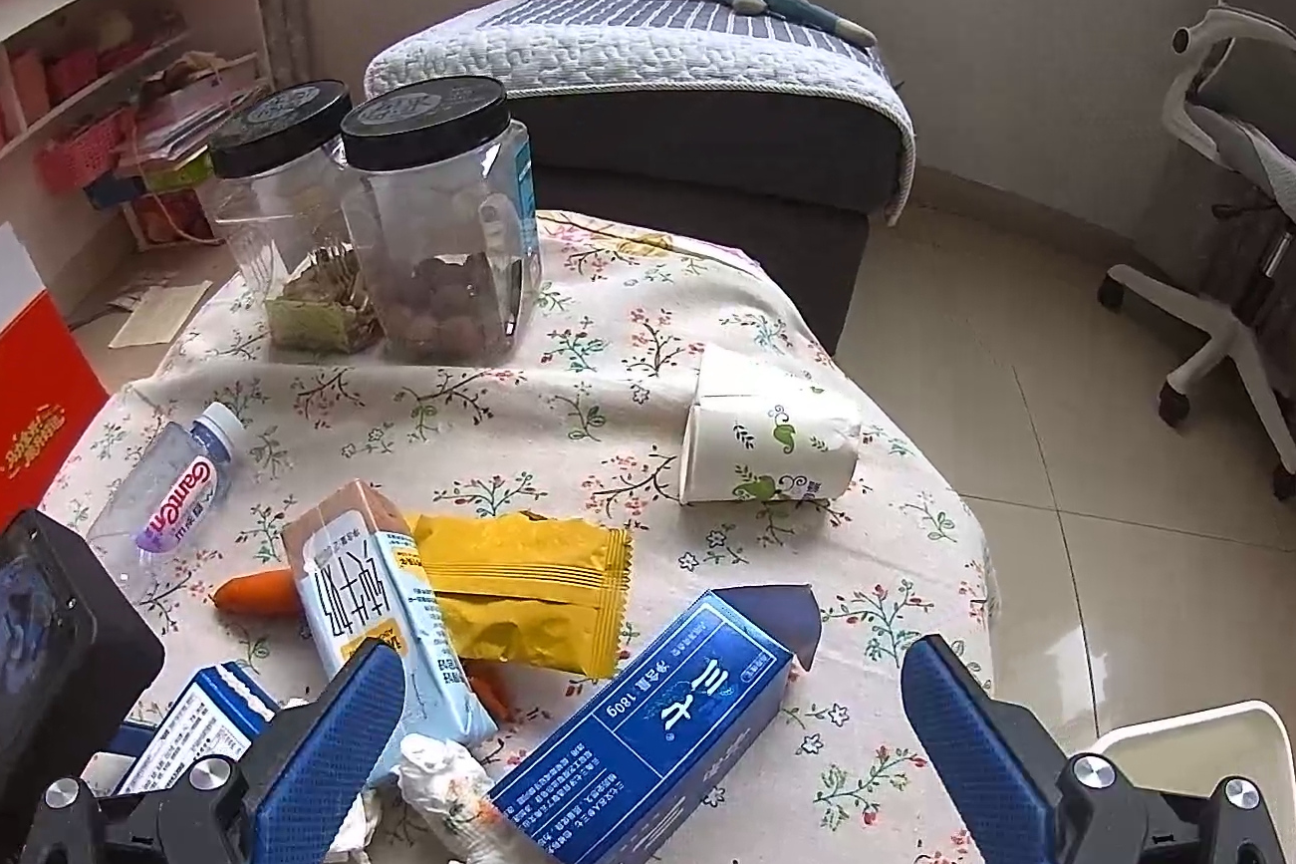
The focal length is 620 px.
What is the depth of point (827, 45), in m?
0.504
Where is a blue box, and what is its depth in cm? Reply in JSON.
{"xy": [625, 770], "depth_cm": 17.9}
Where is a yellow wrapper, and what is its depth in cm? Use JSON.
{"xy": [531, 590], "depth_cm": 22.9}
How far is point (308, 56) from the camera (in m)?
0.957
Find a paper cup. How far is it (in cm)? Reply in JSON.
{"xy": [763, 432], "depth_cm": 27.9}
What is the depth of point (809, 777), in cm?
22.7
